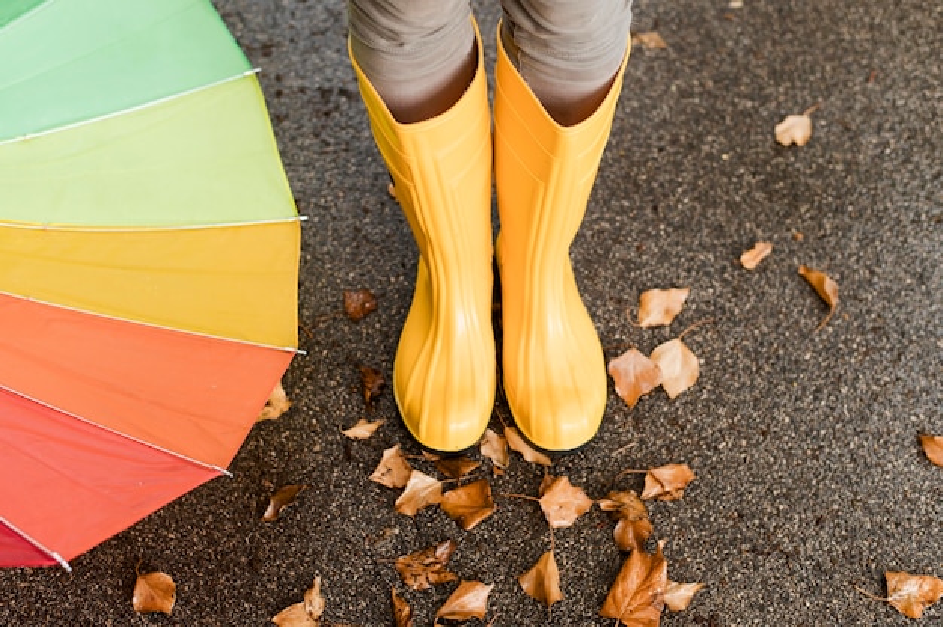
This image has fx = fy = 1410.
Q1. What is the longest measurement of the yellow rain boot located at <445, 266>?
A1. I'd put the yellow rain boot located at <445, 266> at 0.40 m.

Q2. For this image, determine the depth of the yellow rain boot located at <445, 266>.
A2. 1.34 m.

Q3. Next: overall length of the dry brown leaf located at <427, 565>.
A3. Estimated 0.06 m.

